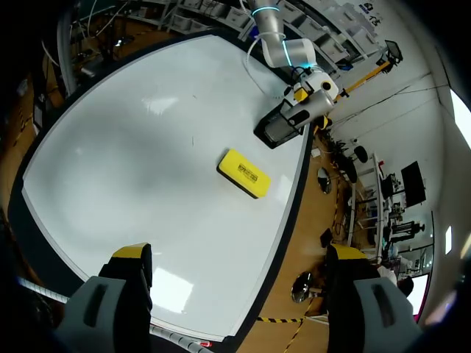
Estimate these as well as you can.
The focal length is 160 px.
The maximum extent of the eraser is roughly 110 mm.
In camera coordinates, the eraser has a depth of 296 mm.
